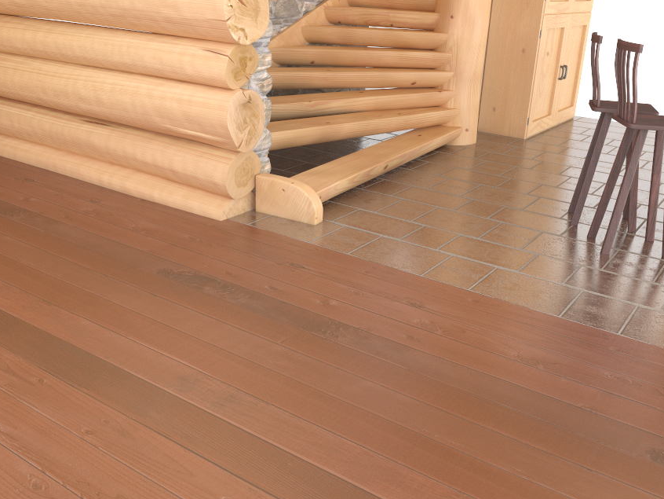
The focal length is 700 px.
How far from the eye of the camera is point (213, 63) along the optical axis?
4490 millimetres

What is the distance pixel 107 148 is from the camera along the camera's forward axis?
536 centimetres

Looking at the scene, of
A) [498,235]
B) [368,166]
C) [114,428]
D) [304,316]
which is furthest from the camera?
[368,166]

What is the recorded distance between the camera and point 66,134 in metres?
5.61

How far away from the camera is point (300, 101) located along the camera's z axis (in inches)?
240

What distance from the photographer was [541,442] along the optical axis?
8.65ft

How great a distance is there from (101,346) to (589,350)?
228 cm

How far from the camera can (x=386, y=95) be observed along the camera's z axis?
6.60 m

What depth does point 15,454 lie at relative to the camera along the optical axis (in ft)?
8.07

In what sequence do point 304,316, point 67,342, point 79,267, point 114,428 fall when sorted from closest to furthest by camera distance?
1. point 114,428
2. point 67,342
3. point 304,316
4. point 79,267

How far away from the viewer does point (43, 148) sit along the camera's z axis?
5.90 m

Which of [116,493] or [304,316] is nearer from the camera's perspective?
[116,493]

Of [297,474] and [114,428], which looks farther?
[114,428]

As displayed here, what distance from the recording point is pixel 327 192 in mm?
4999

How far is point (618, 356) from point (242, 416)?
1794mm

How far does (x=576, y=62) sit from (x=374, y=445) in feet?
24.5

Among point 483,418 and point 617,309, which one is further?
point 617,309

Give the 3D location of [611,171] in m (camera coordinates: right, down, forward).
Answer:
(1.85, -0.51, 4.58)

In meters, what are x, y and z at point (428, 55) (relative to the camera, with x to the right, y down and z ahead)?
(0.97, -1.94, 6.95)

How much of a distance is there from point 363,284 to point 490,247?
1.09 metres

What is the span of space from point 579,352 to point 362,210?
2209 mm

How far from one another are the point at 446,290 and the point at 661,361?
114 cm

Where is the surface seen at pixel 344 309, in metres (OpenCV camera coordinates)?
(0.06, 0.31, 3.62)
